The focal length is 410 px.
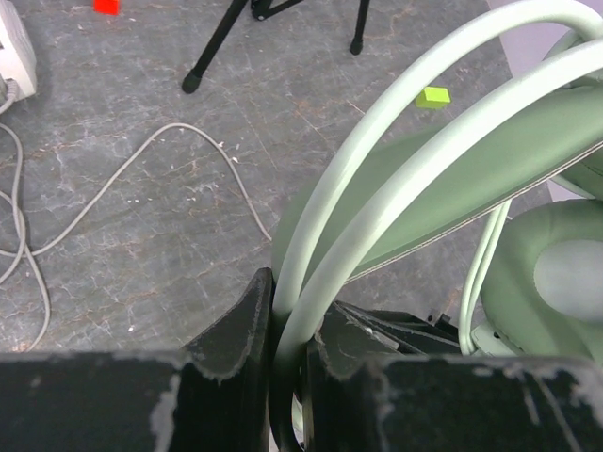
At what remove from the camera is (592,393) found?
0.107 ft

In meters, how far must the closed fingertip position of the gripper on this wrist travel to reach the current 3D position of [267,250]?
0.33

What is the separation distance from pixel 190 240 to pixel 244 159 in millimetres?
121

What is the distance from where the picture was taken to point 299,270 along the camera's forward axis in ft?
0.34

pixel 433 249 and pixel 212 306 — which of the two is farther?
pixel 433 249

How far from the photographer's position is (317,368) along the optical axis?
0.234ft

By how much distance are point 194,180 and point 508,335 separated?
0.36 metres

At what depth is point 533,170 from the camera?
107 mm

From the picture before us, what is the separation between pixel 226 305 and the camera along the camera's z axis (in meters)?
0.45

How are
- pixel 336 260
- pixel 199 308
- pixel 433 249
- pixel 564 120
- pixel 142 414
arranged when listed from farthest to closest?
pixel 433 249 > pixel 199 308 > pixel 564 120 > pixel 336 260 > pixel 142 414

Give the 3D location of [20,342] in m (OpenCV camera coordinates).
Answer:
(-0.253, 0.105, 0.356)

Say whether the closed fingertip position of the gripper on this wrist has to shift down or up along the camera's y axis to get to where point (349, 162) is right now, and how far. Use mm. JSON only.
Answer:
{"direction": "up", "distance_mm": 34}

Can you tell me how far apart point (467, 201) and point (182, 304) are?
14.57 inches

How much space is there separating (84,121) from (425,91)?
0.48m

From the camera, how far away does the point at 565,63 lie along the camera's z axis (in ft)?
0.28

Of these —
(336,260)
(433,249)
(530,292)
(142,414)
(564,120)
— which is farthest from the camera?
(433,249)

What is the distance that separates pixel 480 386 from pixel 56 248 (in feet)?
1.42

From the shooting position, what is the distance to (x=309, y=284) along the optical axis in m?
0.09

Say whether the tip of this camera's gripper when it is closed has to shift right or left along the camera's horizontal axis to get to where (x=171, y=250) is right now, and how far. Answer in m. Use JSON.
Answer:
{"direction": "left", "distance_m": 0.134}

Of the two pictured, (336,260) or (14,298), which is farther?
(14,298)

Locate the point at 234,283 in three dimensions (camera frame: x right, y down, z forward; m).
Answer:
(-0.075, 0.065, 0.454)

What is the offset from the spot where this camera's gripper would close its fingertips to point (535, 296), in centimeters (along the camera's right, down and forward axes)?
(12.2, 1.6, 5.4)

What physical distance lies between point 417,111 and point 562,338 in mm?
513

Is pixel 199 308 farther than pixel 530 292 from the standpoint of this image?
Yes

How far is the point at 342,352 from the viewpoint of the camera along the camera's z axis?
78 mm

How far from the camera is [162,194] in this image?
1.449 ft

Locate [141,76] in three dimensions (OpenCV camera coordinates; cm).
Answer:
(-18.4, -17.2, 46.2)
